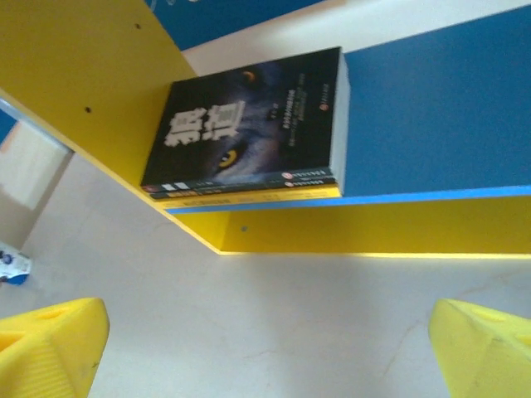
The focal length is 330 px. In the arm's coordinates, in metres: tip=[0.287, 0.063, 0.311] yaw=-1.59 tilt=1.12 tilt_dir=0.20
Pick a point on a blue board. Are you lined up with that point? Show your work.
Blue board: pixel (439, 108)
Where the gripper would land if lowered straight down: (390, 392)
Error right in the picture: about 0.098 m
Error up in the picture: about 0.202 m
Picture right, in the arm's axes = (cos(yaw), sin(yaw)) = (cos(-1.59), sin(-1.59)) = (-0.019, -1.000)
Picture up, in the arm's axes = (-sin(yaw), cos(yaw)) = (1.000, -0.019)
Move = error right * picture right + error up * picture up = 0.098 * (-0.019, -1.000) + 0.202 * (1.000, -0.019) = (0.200, -0.102) m
Target = tip + move = (0.287, 0.063) + (0.200, -0.102) = (0.487, -0.039) m
Distance to move = sqrt(0.200^2 + (-0.102)^2) = 0.225 m
Lined up (within 0.02 m)? 0.225 >= 0.02, so no
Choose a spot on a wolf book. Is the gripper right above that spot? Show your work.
Wolf book: pixel (248, 125)
Where the gripper would land if lowered straight down: (390, 392)
Error right in the picture: about -0.070 m
Error up in the picture: about 0.216 m
Picture right, in the arm's axes = (cos(yaw), sin(yaw)) = (cos(-1.59), sin(-1.59)) = (-0.019, -1.000)
Picture up, in the arm's axes = (-sin(yaw), cos(yaw)) = (1.000, -0.019)
Move = error right * picture right + error up * picture up = -0.070 * (-0.019, -1.000) + 0.216 * (1.000, -0.019) = (0.217, 0.066) m
Target = tip + move = (0.287, 0.063) + (0.217, 0.066) = (0.504, 0.129) m
Distance to move = sqrt(0.217^2 + 0.066^2) = 0.227 m
Lined up (within 0.02 m)? 0.227 >= 0.02, so no
